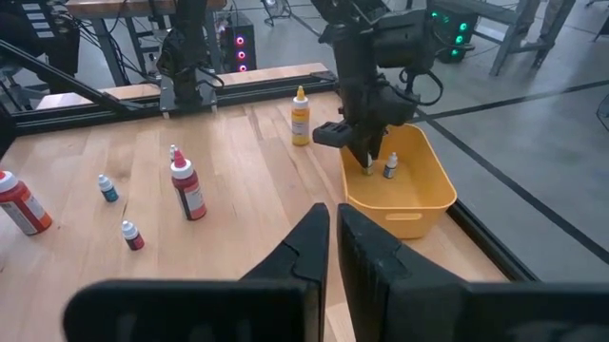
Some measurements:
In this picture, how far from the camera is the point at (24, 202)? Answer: 41.6 centimetres
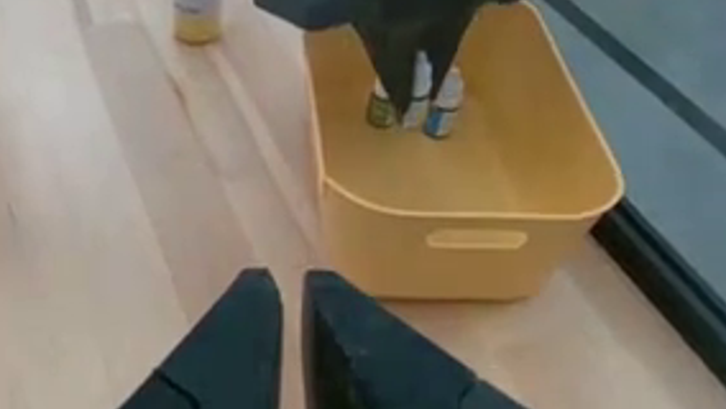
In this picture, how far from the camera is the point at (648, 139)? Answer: 200.3 centimetres
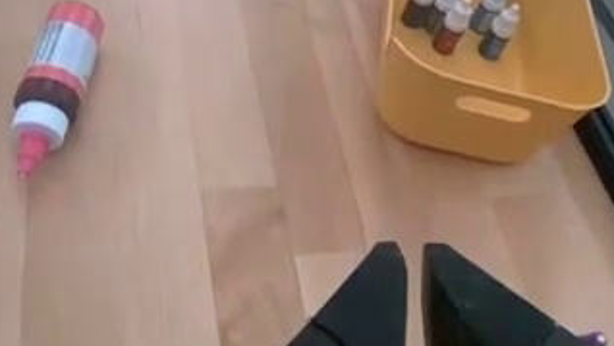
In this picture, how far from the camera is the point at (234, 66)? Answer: 43.9 centimetres
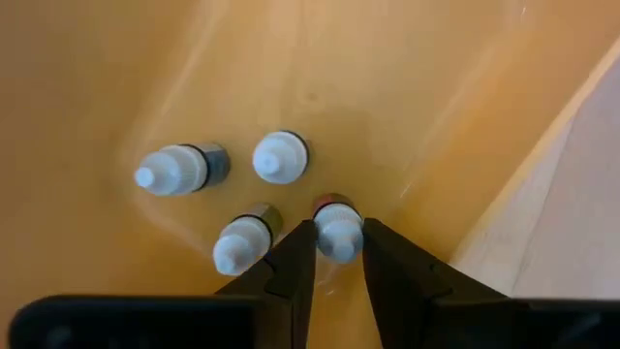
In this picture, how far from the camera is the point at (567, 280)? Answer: 14.3 centimetres
